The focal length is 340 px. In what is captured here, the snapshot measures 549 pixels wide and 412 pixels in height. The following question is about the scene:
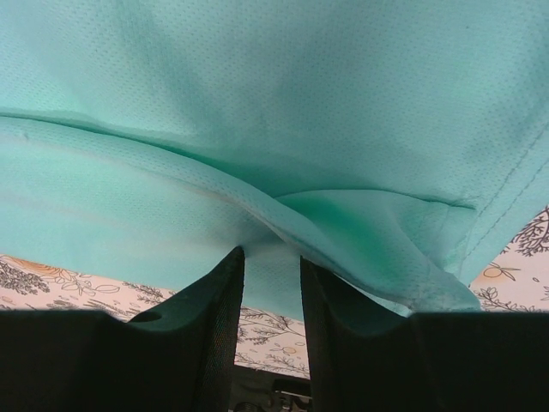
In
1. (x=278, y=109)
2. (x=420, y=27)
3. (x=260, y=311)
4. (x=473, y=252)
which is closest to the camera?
(x=420, y=27)

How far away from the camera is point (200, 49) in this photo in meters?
0.10

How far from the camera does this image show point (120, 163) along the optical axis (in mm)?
132

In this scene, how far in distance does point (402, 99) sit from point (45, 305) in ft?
0.91

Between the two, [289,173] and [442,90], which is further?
[289,173]

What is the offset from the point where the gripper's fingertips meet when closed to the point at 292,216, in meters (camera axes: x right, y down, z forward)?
(0.008, -0.017, -0.021)

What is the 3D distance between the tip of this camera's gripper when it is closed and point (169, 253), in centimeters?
5.4

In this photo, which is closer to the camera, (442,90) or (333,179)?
(442,90)

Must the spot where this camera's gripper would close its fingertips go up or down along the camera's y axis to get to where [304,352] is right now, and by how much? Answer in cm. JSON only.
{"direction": "down", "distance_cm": 7.6}

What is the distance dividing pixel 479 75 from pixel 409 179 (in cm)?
3.7

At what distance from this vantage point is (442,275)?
0.13m

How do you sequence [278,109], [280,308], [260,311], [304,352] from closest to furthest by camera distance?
[278,109] → [280,308] → [260,311] → [304,352]

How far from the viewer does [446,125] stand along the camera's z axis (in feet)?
0.34

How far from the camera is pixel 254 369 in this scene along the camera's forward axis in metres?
0.26

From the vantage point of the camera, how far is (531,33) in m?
0.08

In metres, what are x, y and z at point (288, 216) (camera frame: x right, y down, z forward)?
(0.005, 0.003, 0.128)

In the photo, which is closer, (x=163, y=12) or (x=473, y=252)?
(x=163, y=12)

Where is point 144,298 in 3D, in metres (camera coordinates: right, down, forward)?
(-0.082, 0.056, 0.211)

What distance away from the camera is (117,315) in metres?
0.24

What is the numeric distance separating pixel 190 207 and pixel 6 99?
0.260 ft

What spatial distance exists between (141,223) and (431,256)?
0.410ft

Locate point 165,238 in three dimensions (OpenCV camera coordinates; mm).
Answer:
(-50, 13, 156)

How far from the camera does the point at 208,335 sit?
0.07 metres

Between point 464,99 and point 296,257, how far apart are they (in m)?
0.09

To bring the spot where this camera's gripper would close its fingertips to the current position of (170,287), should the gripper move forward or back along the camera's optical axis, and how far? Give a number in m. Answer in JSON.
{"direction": "forward", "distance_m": 0.034}

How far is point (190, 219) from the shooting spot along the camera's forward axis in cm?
14.5

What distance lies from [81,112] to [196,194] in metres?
0.05
